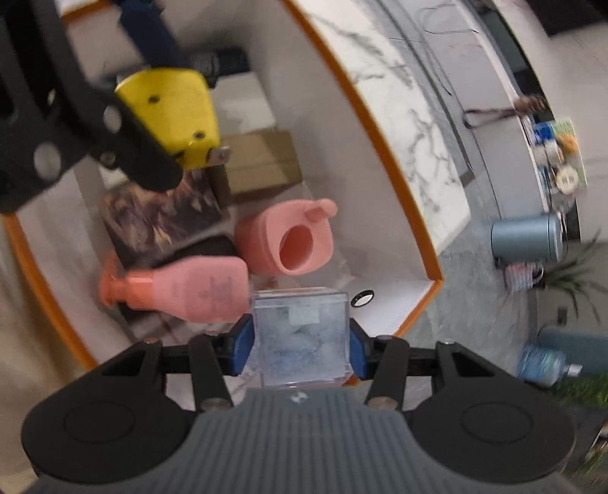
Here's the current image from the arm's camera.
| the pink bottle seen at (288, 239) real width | 2 inches |
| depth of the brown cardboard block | 8 inches |
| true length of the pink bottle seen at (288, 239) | 3 inches |
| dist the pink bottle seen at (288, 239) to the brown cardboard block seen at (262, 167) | 2 inches |
